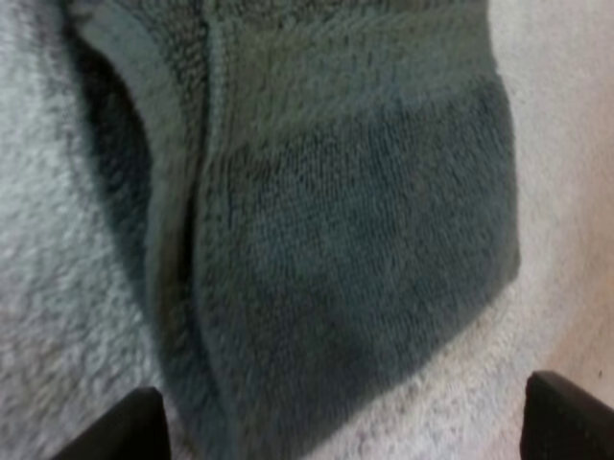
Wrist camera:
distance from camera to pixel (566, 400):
8.4 centimetres
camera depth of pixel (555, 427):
8.5 centimetres
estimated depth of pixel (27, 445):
10.3 centimetres
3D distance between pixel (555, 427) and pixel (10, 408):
8.9 centimetres
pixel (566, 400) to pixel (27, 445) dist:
8.9 centimetres
